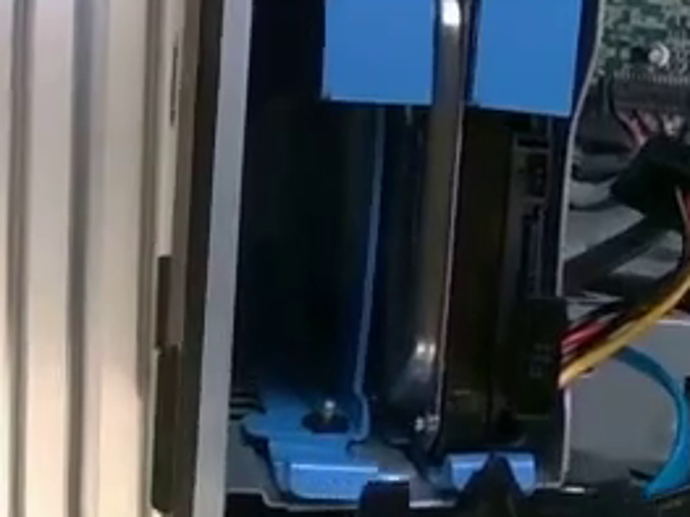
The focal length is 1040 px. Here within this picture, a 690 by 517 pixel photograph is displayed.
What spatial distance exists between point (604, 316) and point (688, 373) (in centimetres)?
8.1

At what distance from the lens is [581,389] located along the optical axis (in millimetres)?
263

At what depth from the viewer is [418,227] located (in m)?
0.20

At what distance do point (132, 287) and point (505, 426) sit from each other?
0.18 m

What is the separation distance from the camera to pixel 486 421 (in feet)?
0.66

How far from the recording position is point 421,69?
0.620 ft

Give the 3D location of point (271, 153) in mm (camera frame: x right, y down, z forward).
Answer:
(-23, -34, 338)

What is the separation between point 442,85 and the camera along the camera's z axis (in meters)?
0.20

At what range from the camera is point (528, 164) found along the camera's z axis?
19.9 cm

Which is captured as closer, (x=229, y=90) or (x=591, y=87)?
(x=229, y=90)

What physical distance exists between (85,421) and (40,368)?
0.02 m

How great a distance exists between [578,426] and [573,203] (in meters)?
0.11

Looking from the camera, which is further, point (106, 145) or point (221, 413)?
point (106, 145)

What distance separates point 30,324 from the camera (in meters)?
0.34

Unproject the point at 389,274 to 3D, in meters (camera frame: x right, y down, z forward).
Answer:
(0.010, 0.003, 0.223)

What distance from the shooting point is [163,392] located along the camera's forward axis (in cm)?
19.3

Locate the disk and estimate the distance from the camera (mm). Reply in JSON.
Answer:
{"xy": [518, 266], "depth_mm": 201}

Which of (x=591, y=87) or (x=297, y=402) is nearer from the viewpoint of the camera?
(x=297, y=402)
